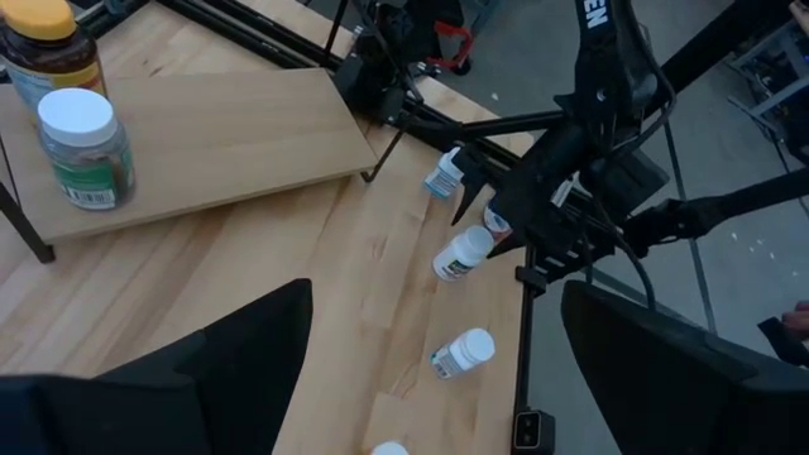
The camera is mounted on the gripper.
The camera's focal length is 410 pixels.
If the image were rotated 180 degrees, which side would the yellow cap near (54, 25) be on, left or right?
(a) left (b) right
b
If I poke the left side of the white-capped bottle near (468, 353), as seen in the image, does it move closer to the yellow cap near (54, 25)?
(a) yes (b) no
b
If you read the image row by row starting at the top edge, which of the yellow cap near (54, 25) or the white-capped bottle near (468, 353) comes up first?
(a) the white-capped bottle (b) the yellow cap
b
